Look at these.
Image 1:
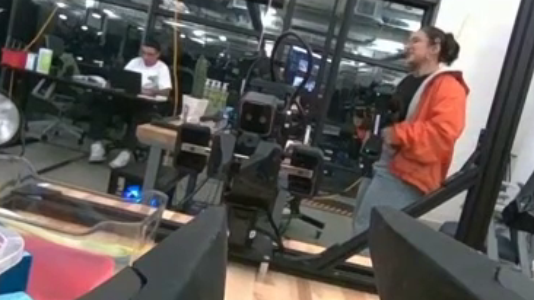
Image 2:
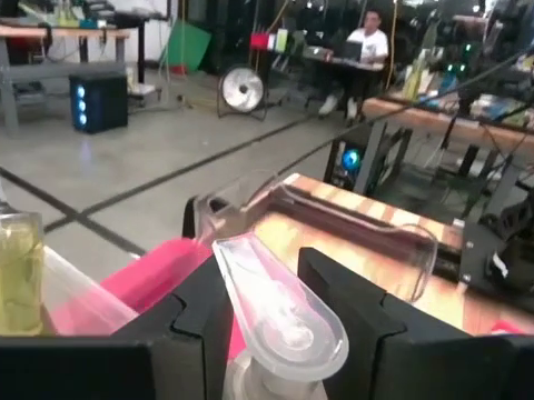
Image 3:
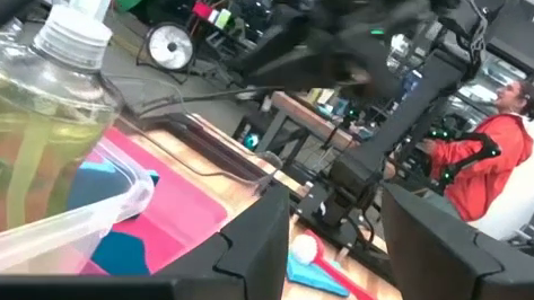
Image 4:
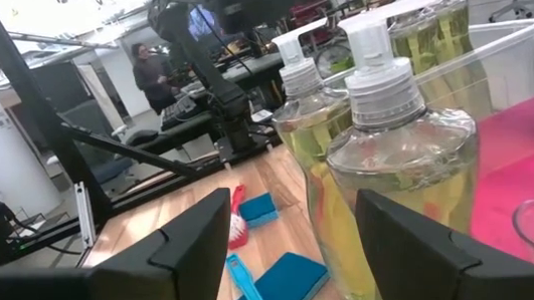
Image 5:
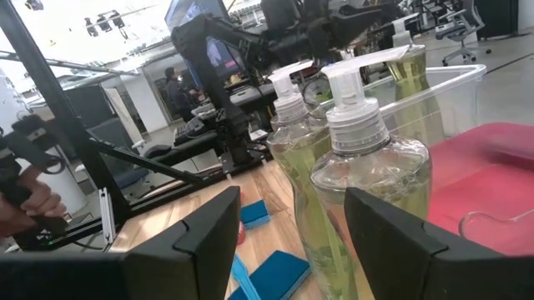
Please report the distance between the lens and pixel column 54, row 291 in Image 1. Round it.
It's 50 centimetres away.
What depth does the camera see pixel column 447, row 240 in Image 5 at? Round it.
Roughly 6 centimetres from the viewpoint.
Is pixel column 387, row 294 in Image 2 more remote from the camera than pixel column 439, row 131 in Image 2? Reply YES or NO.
NO
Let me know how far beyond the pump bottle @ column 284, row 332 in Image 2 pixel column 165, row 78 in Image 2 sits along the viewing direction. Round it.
About 486 centimetres further away.
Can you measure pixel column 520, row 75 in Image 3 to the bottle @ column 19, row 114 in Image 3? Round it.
Around 484 centimetres, point to point.
